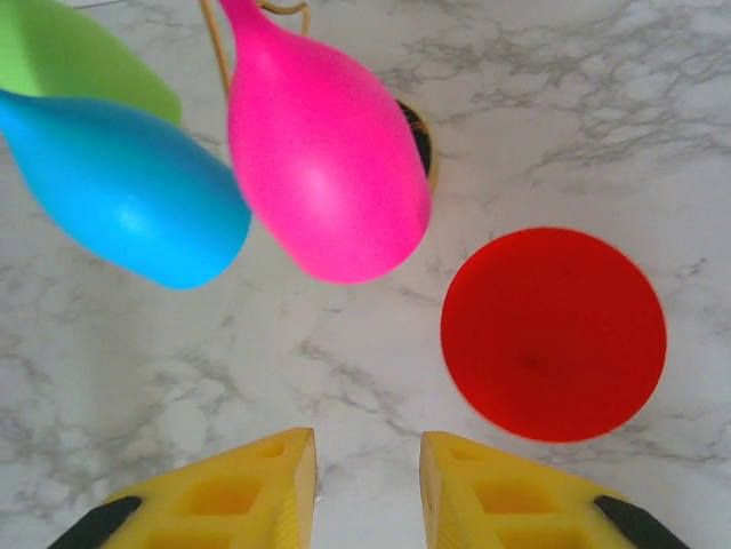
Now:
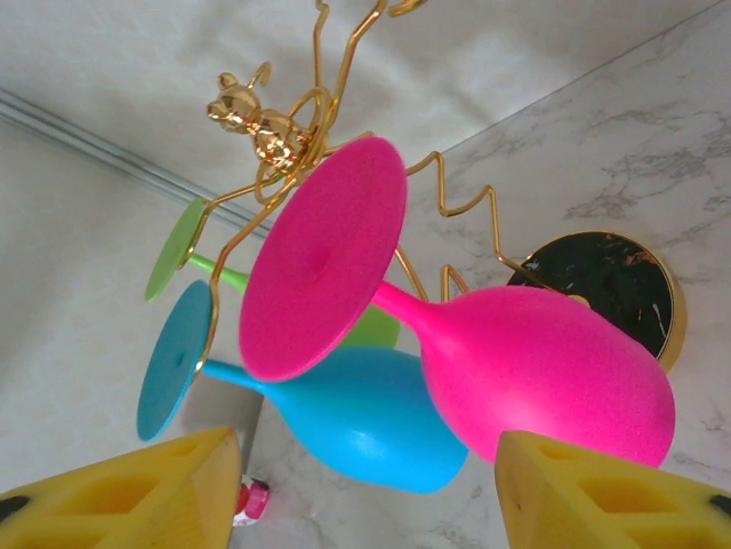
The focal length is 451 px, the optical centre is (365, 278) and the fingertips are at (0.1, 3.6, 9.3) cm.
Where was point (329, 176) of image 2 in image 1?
out of view
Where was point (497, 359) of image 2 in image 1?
[312, 107]
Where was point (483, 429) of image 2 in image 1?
[278, 190]
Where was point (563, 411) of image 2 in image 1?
[355, 185]
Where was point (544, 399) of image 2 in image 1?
[342, 168]
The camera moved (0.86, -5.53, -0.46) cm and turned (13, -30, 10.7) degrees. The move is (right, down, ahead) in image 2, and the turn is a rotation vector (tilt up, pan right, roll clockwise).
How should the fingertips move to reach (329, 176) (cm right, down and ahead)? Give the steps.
Same point in image 1: out of view, so can't triangulate
Depth: about 13.8 cm
Right of the camera = (x - centre x) * depth / focal length = (329 - 365) * 13.8 / 451 = -1.1 cm
Down from the camera = (y - centre y) * depth / focal length = (176 - 278) * 13.8 / 451 = -3.1 cm
Offset = (right, down, depth) - fingertips = (-1.1, -3.1, 13.8) - (0.1, 3.6, 9.3) = (-1.2, -6.7, 4.5) cm
Between the fingers? no
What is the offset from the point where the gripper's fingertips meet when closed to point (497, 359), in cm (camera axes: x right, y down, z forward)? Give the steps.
Same point in image 1: (312, 107)
Lens distortion: small
With the camera's turn undone = (312, 107) rotated by (-13, 30, -10.7) degrees = (532, 201)
Disparity in y = 201 - 359 = -158 px
Pixels from centre = 201 - 278 = -77 px
Depth = (focal length * move down - pixels from centre * move ahead) / disparity = (451 * (-5.53) - (-77) * (-0.46)) / (-158) = (-2494.03 - 35.42) / (-158) = -2529.45 / (-158) = 16.0 cm
Right of the camera = (x - centre x) * depth / focal length = (497 - 365) * 16.0 / 451 = 4.7 cm
Down from the camera = (y - centre y) * depth / focal length = (359 - 278) * 16.0 / 451 = 2.9 cm
Offset = (right, down, depth) - fingertips = (4.7, 2.9, 16.0) - (0.1, 3.6, 9.3) = (4.6, -0.7, 6.7) cm
Between the fingers? no
